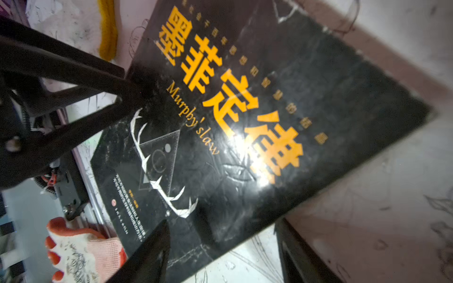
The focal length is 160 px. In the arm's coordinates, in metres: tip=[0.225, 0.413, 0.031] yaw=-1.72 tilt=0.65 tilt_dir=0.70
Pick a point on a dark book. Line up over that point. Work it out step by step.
Dark book: pixel (269, 110)
Where the gripper would land: (220, 228)
Offset right in the picture ≈ 0.028 m
Offset up in the picture ≈ 0.063 m
Picture right, in the arm's axes = (cos(yaw), sin(yaw)) = (cos(-1.72), sin(-1.72)) = (-0.149, -0.989)
Picture up, in the arm's axes = (-sin(yaw), cos(yaw)) = (0.989, -0.149)
Move = offset right × picture right + offset up × picture up = 0.028 × (-0.149, -0.989) + 0.063 × (0.989, -0.149) = (0.058, -0.037) m
Target = tip + move = (0.225, 0.413) + (0.058, -0.037) = (0.283, 0.376) m
Length of the move = √(0.058² + (-0.037)²) = 0.069 m
Lined up already (within 0.02 m)? 0.069 ≥ 0.02, so no
